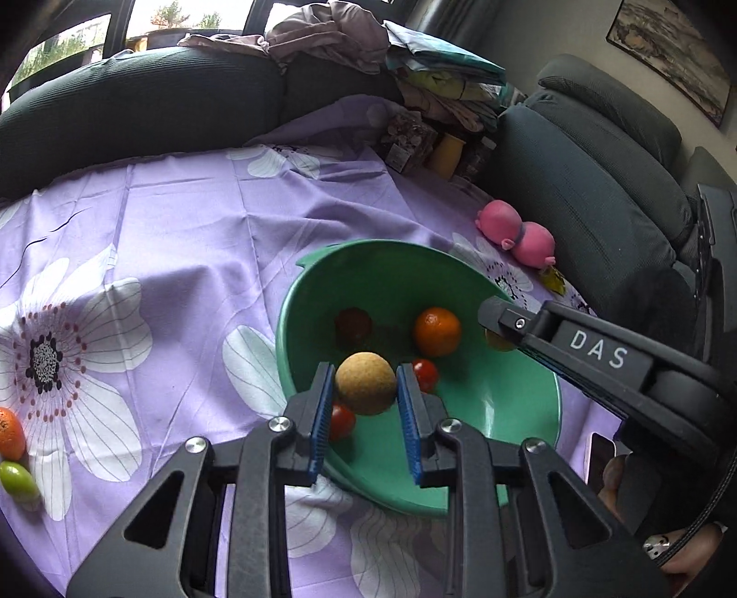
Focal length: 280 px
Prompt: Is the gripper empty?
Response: No, it is holding a round tan object.

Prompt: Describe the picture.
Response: A black gripper with blue-edged jaws holds a round tan object over a green bowl of small fruits on a purple flowered cloth, with dark sofas behind.

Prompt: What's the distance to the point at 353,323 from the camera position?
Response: Its depth is about 22.0 cm.

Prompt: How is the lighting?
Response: Daylight comes through the window at the back, leaving the sofa and corners fairly dark.

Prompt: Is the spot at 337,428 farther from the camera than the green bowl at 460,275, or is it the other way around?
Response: I'd go with the green bowl at 460,275.

